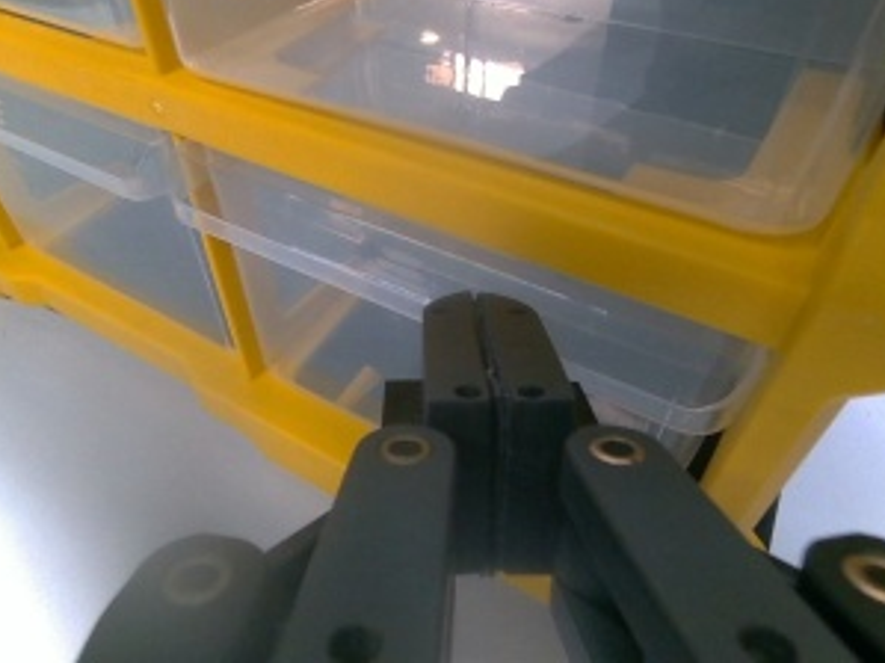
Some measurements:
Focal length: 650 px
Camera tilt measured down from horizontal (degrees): 47
